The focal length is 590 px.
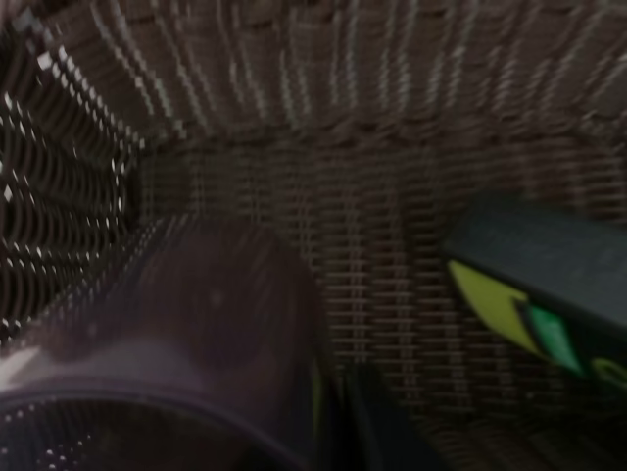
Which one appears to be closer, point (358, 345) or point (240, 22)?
point (240, 22)

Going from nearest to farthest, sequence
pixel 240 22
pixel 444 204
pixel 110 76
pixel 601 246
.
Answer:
pixel 601 246 → pixel 240 22 → pixel 110 76 → pixel 444 204

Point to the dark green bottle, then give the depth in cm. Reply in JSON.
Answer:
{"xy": [534, 280], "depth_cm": 20.0}

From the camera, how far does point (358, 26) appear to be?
22.7 cm

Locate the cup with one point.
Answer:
(186, 334)

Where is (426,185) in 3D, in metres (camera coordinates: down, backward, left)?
(-0.025, -0.280, -0.051)

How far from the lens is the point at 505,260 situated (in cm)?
21.0

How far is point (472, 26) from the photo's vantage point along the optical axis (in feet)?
0.75

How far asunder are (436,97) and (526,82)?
39 millimetres

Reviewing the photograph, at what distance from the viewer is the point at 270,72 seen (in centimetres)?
25.4

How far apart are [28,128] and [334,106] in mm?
128

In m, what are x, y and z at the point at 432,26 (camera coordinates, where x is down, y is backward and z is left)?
(-0.081, -0.227, -0.043)

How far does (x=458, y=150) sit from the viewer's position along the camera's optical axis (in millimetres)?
284

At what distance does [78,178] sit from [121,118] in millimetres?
36

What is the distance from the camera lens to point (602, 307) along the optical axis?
184mm

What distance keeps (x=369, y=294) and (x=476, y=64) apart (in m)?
0.11

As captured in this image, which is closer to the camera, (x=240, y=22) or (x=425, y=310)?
(x=240, y=22)

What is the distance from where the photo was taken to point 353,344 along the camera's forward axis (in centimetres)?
26.6

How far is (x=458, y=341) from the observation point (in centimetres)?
26.7
